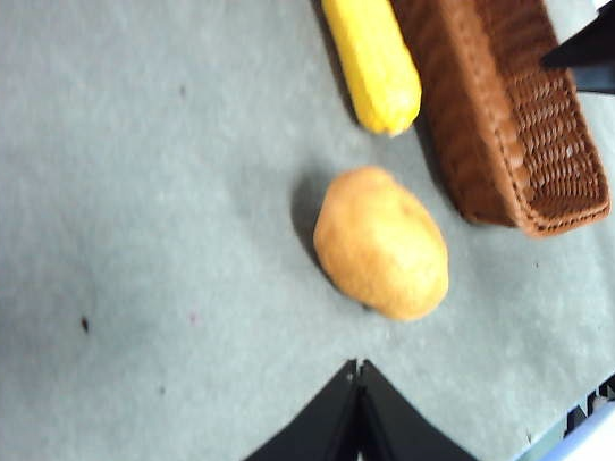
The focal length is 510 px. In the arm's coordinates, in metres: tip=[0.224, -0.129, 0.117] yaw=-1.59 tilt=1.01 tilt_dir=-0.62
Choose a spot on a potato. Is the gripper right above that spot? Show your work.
Potato: pixel (382, 241)
Spot straight below the gripper: (175, 423)
Gap right in the picture: about 0.068 m
Gap up in the picture: about 0.085 m
Picture right, in the arm's axes = (cos(yaw), sin(yaw)) = (cos(-1.59), sin(-1.59)) = (-0.019, -1.000)
Picture up, in the arm's axes = (-sin(yaw), cos(yaw)) = (1.000, -0.019)
Move = gap right * picture right + gap up * picture up = 0.068 * (-0.019, -1.000) + 0.085 * (1.000, -0.019) = (0.084, -0.070) m
Goal = tip + move = (0.224, -0.129) + (0.084, -0.070) = (0.308, -0.199) m
Length of the move = sqrt(0.084^2 + (-0.070)^2) = 0.109 m
Lined up (within 0.02 m)? 0.109 >= 0.02, so no
